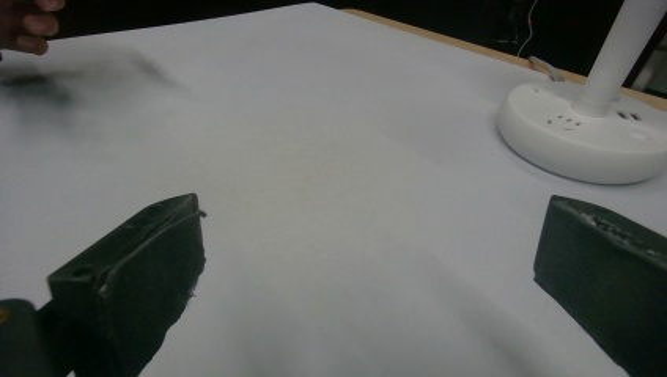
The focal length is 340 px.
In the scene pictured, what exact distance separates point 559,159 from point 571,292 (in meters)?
0.193

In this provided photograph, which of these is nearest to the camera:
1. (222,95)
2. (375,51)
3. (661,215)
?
(661,215)

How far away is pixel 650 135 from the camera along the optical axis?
0.760 ft

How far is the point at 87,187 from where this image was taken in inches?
8.74

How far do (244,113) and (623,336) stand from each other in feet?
0.951

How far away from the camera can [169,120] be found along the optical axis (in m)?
0.292

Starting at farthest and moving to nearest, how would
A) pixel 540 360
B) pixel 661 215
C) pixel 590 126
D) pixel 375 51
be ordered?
pixel 375 51, pixel 590 126, pixel 661 215, pixel 540 360

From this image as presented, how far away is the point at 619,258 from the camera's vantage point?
0.066m

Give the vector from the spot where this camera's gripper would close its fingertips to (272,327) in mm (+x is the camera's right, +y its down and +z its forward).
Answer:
(-36, 56, 40)

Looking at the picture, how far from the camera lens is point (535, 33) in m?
1.666

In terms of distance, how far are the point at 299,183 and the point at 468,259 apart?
11.4 centimetres

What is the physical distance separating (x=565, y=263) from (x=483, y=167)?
184 mm

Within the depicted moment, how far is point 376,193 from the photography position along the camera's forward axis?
224 mm

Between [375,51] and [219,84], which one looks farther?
[375,51]

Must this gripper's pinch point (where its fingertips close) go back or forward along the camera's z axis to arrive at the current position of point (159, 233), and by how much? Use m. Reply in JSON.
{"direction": "back", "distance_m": 0.042}

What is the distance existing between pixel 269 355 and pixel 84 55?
437 mm

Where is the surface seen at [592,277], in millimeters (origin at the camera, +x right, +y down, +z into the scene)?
(55, 19, 72)

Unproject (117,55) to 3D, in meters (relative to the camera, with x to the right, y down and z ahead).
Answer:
(-0.258, -0.158, 0.405)

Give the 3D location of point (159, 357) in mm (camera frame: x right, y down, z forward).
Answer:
(-72, 70, 141)

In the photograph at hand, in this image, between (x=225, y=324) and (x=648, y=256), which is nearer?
(x=648, y=256)

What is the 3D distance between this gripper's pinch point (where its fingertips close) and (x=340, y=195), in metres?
0.109

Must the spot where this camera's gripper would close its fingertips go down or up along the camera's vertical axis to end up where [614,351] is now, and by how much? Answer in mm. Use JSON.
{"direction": "down", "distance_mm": 26}

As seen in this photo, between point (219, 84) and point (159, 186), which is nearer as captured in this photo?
point (159, 186)

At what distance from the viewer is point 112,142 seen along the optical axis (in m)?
0.263

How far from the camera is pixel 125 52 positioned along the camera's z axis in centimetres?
41.5

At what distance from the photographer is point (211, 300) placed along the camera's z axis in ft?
0.529

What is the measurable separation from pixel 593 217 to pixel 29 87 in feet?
1.486
